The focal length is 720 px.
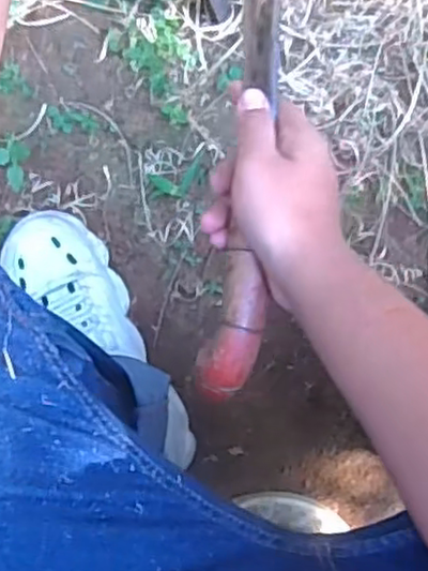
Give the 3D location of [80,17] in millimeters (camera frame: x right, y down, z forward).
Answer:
(-123, -245, 695)

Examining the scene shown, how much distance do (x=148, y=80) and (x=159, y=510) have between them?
0.442 metres

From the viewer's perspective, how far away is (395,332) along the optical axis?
1.159 feet

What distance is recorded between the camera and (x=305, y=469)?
71.2cm

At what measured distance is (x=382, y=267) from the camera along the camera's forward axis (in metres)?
0.694

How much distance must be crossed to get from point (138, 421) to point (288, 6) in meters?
0.393

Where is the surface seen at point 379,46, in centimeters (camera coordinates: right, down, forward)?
(14.7, -21.0, 66.3)

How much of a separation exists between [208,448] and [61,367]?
38.9 cm

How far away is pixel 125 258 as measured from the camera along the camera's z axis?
71.6 cm

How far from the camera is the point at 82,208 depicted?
2.310 ft

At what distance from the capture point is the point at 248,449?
2.344 feet

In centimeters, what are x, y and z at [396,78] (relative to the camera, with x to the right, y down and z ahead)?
(16.3, -18.2, 66.2)

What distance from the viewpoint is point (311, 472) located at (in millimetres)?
712

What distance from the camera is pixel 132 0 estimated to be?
26.85 inches

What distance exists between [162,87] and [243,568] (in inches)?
18.07

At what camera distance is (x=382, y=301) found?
14.61 inches
